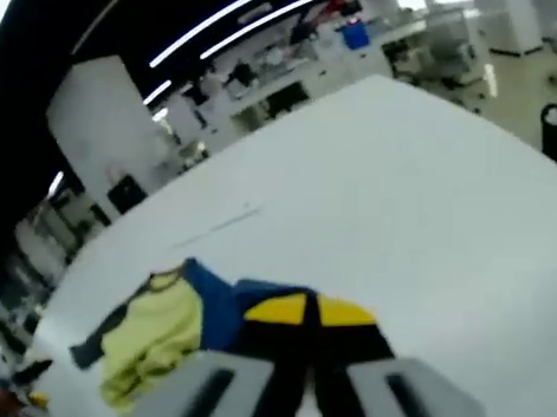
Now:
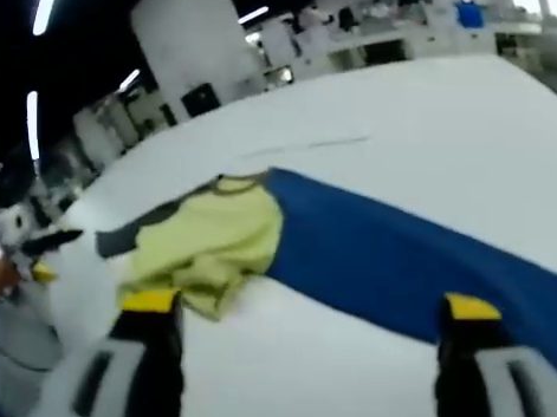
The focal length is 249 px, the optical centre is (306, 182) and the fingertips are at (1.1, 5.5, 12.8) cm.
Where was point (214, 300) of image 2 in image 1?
[168, 377]
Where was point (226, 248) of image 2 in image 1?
[167, 336]
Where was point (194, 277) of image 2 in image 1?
[149, 364]
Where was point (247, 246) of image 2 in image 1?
[182, 331]
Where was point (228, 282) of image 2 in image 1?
[174, 362]
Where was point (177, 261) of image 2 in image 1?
[136, 356]
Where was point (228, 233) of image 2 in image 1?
[166, 324]
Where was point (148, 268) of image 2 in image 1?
[117, 367]
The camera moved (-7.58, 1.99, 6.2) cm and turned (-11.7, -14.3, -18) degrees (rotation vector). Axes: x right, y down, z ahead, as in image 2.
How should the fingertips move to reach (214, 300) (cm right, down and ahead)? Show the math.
Match in image 1: (168, 377)
Lens distortion: too large to triangulate
Estimated depth ≈ 22.4 cm
Right of the camera ≈ -9.5 cm
Down from the camera ≈ 12.3 cm
From the fingertips = (right, down, depth) − fingertips = (-9.5, 12.3, 22.4) − (1.1, 5.5, 12.8) = (-10.6, 6.8, 9.6) cm
If I closed now, would that point be between the fingertips? no
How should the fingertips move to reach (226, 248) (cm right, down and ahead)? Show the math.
Match in image 1: (167, 336)
Lens distortion: too large to triangulate
Estimated depth ≈ 26.4 cm
Right of the camera ≈ -9.0 cm
Down from the camera ≈ 7.5 cm
From the fingertips = (right, down, depth) − fingertips = (-9.0, 7.5, 26.4) − (1.1, 5.5, 12.8) = (-10.1, 2.0, 13.6) cm
If I closed now, would that point be between the fingertips? no
